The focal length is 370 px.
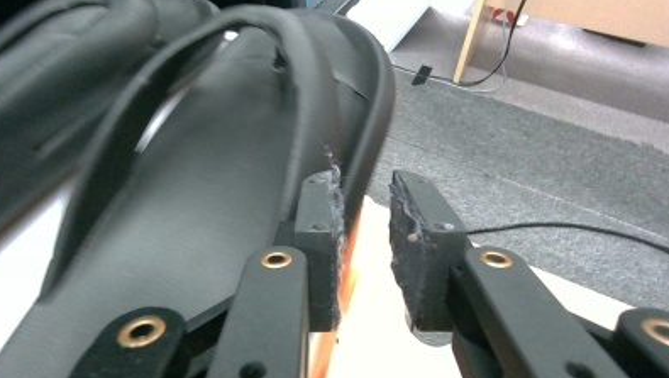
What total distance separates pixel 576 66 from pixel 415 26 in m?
0.734

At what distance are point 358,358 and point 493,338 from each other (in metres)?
0.266

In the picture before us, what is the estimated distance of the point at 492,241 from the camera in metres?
1.074

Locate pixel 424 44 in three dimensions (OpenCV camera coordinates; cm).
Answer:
(41.4, -66.5, 168.3)

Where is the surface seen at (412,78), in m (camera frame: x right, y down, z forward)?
(0.325, -0.460, 1.527)

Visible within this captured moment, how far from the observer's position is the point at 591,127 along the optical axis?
1339 mm

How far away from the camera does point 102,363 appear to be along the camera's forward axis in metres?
0.053

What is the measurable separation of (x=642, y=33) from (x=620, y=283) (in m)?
0.802

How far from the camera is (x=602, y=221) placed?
110.5 centimetres

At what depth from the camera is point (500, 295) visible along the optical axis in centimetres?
6.2

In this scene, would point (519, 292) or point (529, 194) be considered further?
point (529, 194)

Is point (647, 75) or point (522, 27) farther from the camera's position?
point (522, 27)

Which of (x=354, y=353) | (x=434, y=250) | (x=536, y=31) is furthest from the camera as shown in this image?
(x=536, y=31)

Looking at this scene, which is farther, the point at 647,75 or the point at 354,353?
the point at 647,75

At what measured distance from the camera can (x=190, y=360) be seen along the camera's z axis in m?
0.062

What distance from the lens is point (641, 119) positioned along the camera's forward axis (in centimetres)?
136.2

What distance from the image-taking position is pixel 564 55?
5.320 ft

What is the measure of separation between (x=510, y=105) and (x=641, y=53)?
2.516ft

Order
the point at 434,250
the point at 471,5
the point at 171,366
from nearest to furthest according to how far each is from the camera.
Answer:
the point at 171,366 < the point at 434,250 < the point at 471,5

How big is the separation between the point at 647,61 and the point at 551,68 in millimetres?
430

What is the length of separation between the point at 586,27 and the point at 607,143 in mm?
405

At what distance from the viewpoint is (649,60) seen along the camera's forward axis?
5.193 ft

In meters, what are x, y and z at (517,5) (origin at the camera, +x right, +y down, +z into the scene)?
(0.654, -0.655, 1.296)
